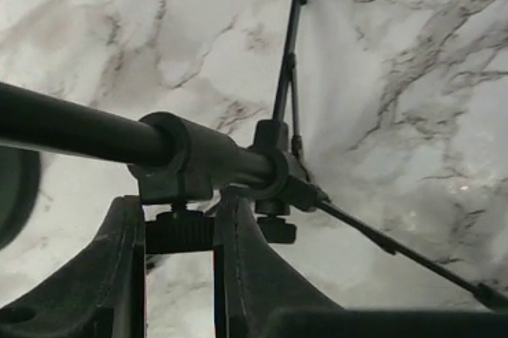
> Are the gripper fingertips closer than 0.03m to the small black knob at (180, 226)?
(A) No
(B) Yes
(B)
